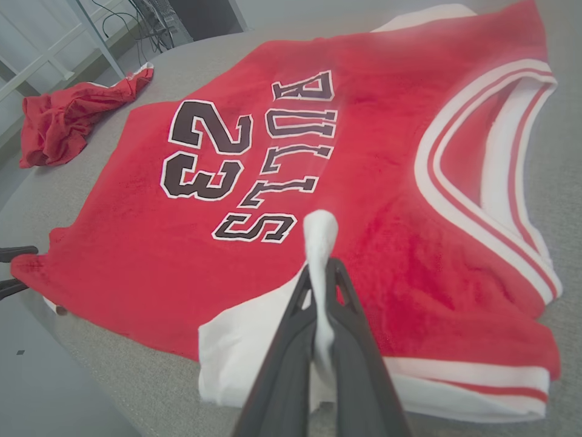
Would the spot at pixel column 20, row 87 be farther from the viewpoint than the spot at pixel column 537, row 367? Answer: yes
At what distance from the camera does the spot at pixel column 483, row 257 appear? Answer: approximately 13 cm
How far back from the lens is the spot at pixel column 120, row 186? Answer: approximately 29 cm
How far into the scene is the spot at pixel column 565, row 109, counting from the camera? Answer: approximately 17 cm
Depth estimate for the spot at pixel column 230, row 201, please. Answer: approximately 24 cm
